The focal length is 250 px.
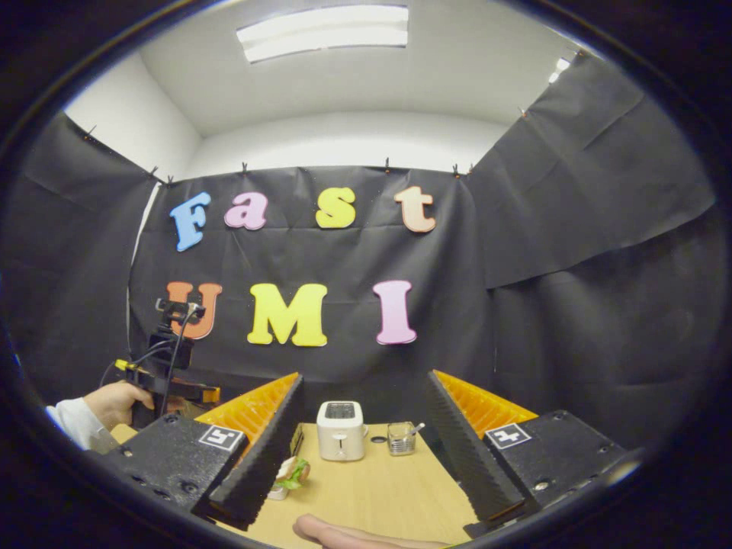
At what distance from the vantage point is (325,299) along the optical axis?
1.034 meters

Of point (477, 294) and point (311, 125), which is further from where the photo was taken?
point (311, 125)

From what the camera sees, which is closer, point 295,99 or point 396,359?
point 396,359

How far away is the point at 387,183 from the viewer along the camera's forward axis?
1.243 metres

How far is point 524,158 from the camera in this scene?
2.384 feet

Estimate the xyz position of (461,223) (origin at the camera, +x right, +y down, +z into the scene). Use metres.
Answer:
(0.486, -0.297, 1.154)

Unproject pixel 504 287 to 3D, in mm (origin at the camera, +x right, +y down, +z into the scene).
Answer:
(590, 61, 924)

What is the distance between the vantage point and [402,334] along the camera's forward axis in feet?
3.145

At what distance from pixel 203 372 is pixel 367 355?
30.38 inches

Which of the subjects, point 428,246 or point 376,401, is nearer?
point 376,401

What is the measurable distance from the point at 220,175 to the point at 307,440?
154.3cm

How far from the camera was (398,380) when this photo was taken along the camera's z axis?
36.23 inches

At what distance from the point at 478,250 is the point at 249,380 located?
1.255 meters

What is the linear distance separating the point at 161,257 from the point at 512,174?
1719 mm

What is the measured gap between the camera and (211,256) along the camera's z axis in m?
1.023

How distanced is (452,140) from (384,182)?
107.9 centimetres

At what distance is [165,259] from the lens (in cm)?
94.7

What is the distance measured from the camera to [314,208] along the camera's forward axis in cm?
115.2

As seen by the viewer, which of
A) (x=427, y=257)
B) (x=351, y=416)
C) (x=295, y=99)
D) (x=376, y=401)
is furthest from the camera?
(x=295, y=99)

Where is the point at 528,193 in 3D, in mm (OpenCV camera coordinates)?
(632, -360, 749)

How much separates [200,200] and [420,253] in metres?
1.221

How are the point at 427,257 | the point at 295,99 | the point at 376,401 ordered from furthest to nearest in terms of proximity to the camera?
the point at 295,99 → the point at 427,257 → the point at 376,401

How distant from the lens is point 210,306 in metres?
0.959
